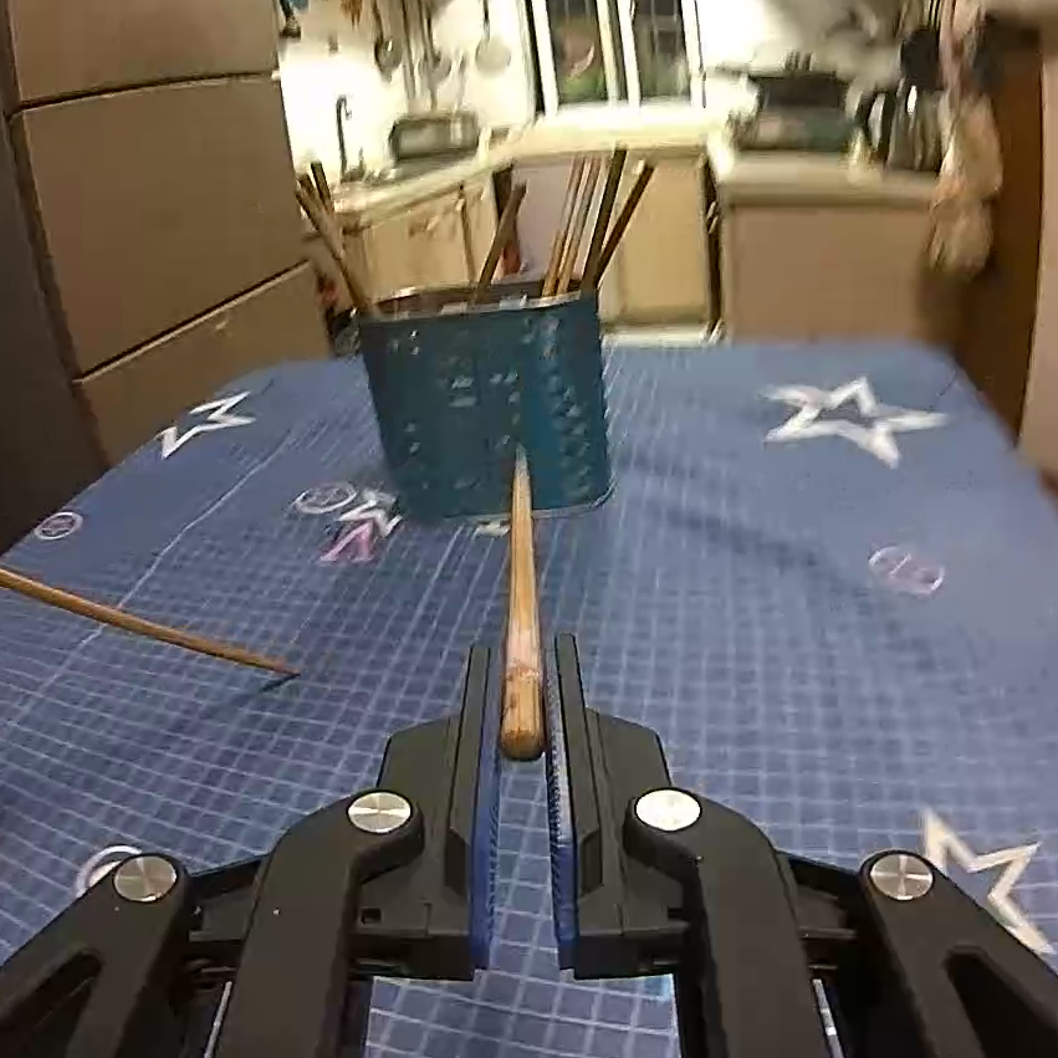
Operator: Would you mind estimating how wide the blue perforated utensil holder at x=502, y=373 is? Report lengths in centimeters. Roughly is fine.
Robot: 14 cm
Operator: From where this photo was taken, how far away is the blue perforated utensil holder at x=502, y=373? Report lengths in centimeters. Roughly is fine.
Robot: 46 cm
